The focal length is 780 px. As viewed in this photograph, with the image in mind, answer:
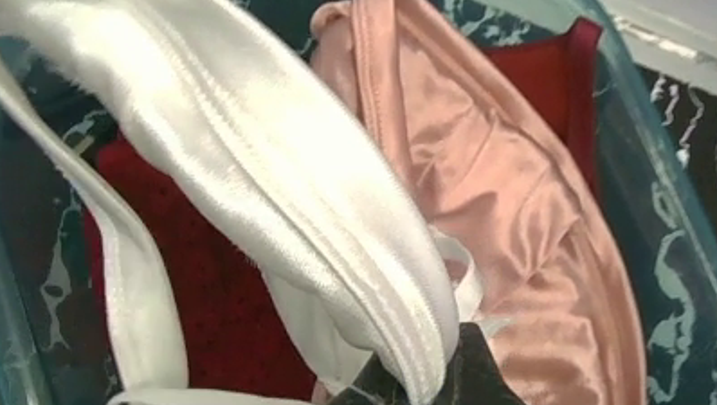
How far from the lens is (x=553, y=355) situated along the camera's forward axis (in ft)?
0.989

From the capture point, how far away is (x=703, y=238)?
0.962 feet

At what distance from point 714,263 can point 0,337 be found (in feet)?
0.814

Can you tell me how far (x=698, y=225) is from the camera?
0.295m

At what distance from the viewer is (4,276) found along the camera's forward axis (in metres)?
0.248

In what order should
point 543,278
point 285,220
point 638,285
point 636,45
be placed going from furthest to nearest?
point 636,45 → point 638,285 → point 543,278 → point 285,220

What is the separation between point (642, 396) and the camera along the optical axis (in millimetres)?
292

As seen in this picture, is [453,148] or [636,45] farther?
[636,45]

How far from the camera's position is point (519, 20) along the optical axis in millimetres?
328

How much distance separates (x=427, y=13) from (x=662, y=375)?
0.674ft

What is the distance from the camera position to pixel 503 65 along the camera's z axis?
1.089ft

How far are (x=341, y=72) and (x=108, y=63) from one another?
17.3cm

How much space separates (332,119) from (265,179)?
0.014 metres

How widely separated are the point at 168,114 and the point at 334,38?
0.184m

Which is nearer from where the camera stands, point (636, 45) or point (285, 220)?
point (285, 220)

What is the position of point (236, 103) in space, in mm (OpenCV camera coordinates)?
(-18, -15, 124)

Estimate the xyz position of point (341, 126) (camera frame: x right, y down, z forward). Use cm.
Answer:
(-0.2, -1.1, 12.3)

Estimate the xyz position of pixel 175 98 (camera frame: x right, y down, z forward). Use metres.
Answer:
(-0.027, -0.016, 0.125)

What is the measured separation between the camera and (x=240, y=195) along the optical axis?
0.120 m

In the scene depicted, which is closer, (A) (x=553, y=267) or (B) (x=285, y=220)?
(B) (x=285, y=220)

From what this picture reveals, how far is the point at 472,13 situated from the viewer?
331 millimetres

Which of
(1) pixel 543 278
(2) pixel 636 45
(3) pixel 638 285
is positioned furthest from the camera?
(2) pixel 636 45

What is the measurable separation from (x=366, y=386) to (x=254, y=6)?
228mm
